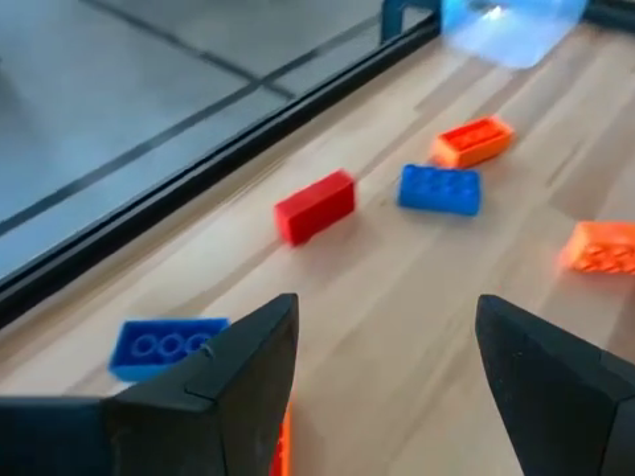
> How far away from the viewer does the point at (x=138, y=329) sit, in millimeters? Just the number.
270
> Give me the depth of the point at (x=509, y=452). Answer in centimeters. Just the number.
21.7
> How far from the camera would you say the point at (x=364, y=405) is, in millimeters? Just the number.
241
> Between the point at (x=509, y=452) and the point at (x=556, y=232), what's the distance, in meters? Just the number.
0.180
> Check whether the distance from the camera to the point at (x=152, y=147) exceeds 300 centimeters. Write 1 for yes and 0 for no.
0
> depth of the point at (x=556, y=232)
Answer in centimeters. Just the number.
32.0
